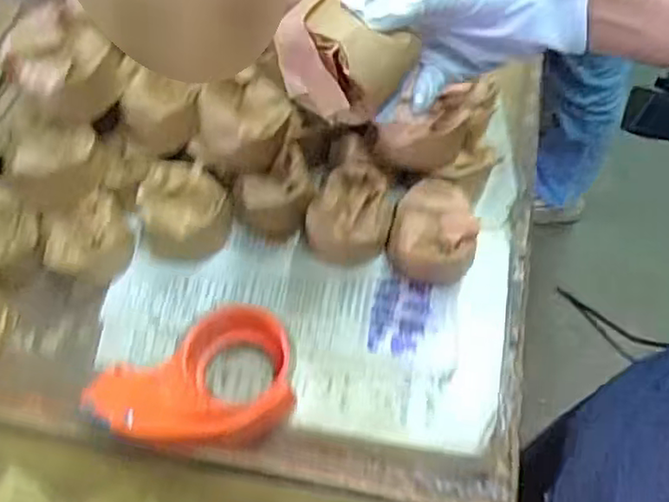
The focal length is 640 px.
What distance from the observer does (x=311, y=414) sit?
1.648 feet

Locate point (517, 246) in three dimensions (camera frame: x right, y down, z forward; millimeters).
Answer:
(166, -4, 577)

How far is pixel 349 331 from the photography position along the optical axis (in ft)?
1.782

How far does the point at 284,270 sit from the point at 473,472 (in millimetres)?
228

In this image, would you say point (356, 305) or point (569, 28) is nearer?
point (569, 28)

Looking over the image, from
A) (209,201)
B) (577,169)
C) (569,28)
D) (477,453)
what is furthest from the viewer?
(577,169)

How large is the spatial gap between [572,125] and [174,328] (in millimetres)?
994

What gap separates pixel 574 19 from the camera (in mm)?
370

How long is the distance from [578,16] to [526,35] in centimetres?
3.0

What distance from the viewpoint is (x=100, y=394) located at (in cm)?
45.9

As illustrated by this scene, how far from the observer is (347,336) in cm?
54.1

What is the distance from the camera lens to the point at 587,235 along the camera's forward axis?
151.0 cm

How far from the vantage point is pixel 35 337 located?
537mm

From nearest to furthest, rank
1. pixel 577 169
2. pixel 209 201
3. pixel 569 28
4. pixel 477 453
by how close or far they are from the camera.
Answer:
pixel 569 28, pixel 477 453, pixel 209 201, pixel 577 169

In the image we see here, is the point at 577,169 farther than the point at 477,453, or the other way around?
the point at 577,169

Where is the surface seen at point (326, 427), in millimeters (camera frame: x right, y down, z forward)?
(-6, 139, 500)

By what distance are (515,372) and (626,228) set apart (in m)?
1.108

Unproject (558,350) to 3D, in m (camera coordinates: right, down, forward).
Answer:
(0.485, 0.215, 1.380)

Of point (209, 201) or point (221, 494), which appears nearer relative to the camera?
point (221, 494)

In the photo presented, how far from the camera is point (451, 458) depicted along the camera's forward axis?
48.2 centimetres

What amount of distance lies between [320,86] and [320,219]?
0.601 feet

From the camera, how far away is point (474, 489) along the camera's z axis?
47.1 centimetres

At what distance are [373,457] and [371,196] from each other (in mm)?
214
